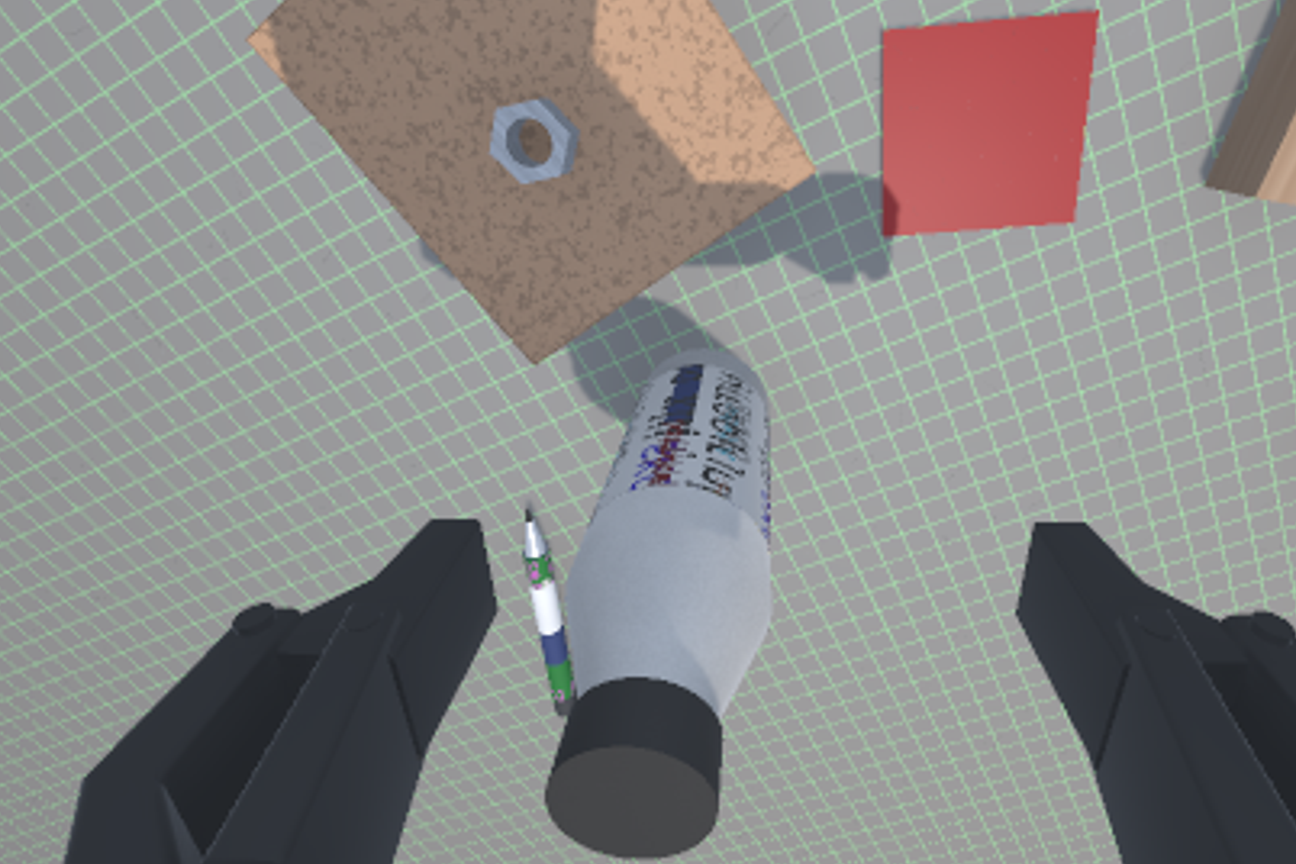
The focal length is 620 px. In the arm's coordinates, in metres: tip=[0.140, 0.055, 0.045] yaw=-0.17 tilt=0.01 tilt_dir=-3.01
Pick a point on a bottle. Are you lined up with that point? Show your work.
Bottle: pixel (665, 610)
Going straight down, the gripper lands at: (758, 324)
Gap right in the picture ≈ -0.018 m
Gap up in the picture ≈ -0.017 m
Picture right, in the arm's axes = (cos(yaw), sin(yaw)) = (cos(-0.17), sin(-0.17)) = (0.986, -0.169)
Picture up, in the arm's axes = (-sin(yaw), cos(yaw)) = (0.169, 0.986)
Move = gap right · picture right + gap up · picture up = -0.018 · (0.986, -0.169) + (-0.017) · (0.169, 0.986) = (-0.021, -0.014) m
Goal = tip + move = (0.140, 0.055) + (-0.021, -0.014) = (0.119, 0.041) m
Distance to move = √((-0.021)² + (-0.014)²) = 0.025 m
Lined up (within 0.02 m)? 0.025 ≥ 0.02, so no
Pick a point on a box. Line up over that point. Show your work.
Box: pixel (549, 17)
Going straight down, the gripper lands at: (758, 324)
Gap right in the picture ≈ -0.045 m
Gap up in the picture ≈ 0.095 m
Picture right, in the arm's axes = (cos(yaw), sin(yaw)) = (cos(-0.17), sin(-0.17)) = (0.986, -0.169)
Picture up, in the arm's axes = (-sin(yaw), cos(yaw)) = (0.169, 0.986)
Move = gap right · picture right + gap up · picture up = -0.045 · (0.986, -0.169) + 0.095 · (0.169, 0.986) = (-0.028, 0.101) m
Goal = tip + move = (0.140, 0.055) + (-0.028, 0.101) = (0.112, 0.156) m
Distance to move = √((-0.028)² + 0.101²) = 0.105 m
Lined up before the move (within 0.02 m)? 0.105 ≥ 0.02, so no
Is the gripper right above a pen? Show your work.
Pen: pixel (549, 617)
Going straight down, the gripper lands at: (758, 324)
Gap right in the picture ≈ -0.092 m
Gap up in the picture ≈ -0.133 m
Picture right, in the arm's axes = (cos(yaw), sin(yaw)) = (cos(-0.17), sin(-0.17)) = (0.986, -0.169)
Picture up, in the arm's axes = (-sin(yaw), cos(yaw)) = (0.169, 0.986)
Move = gap right · picture right + gap up · picture up = -0.092 · (0.986, -0.169) + (-0.133) · (0.169, 0.986) = (-0.113, -0.116) m
Goal = tip + move = (0.140, 0.055) + (-0.113, -0.116) = (0.027, -0.061) m
Distance to move = √((-0.113)² + (-0.116)²) = 0.162 m
Lined up (within 0.02 m)? 0.162 ≥ 0.02, so no
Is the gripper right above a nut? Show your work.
Nut: pixel (514, 149)
Going straight down, the gripper lands at: (758, 324)
Gap right in the picture ≈ -0.054 m
Gap up in the picture ≈ 0.068 m
Picture right, in the arm's axes = (cos(yaw), sin(yaw)) = (cos(-0.17), sin(-0.17)) = (0.986, -0.169)
Picture up, in the arm's axes = (-sin(yaw), cos(yaw)) = (0.169, 0.986)
Move = gap right · picture right + gap up · picture up = -0.054 · (0.986, -0.169) + 0.068 · (0.169, 0.986) = (-0.042, 0.076) m
Goal = tip + move = (0.140, 0.055) + (-0.042, 0.076) = (0.098, 0.131) m
Distance to move = √((-0.042)² + 0.076²) = 0.087 m
Lined up (within 0.02 m)? 0.087 ≥ 0.02, so no
